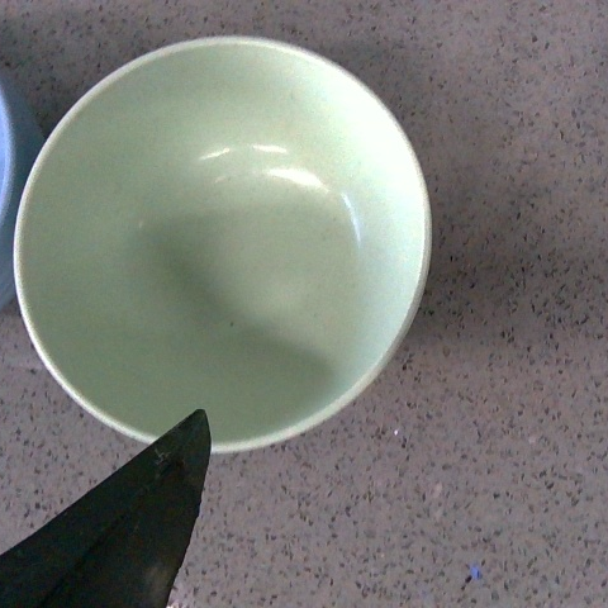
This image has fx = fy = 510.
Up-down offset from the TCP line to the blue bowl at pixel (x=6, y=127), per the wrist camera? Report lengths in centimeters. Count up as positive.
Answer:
4.0
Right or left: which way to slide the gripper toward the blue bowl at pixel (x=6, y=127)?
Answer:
left
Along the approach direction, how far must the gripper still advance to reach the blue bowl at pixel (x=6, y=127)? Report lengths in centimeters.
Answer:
9.4
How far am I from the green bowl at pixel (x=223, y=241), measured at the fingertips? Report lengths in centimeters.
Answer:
14.2
